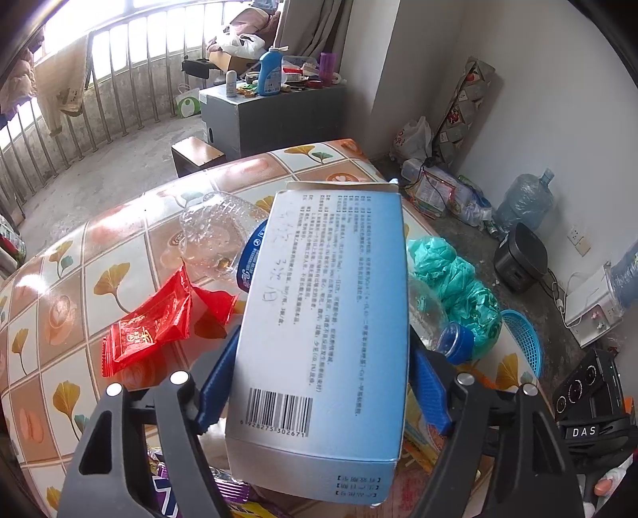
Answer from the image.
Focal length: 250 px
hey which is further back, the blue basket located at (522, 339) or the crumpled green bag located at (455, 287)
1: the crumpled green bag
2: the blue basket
2
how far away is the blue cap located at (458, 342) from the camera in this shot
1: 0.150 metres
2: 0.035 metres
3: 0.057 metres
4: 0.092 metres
1
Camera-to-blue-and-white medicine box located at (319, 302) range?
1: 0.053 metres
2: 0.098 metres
2
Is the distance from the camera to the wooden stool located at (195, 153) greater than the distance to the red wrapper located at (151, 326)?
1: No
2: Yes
2
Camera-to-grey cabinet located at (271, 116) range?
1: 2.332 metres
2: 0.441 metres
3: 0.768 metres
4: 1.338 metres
3
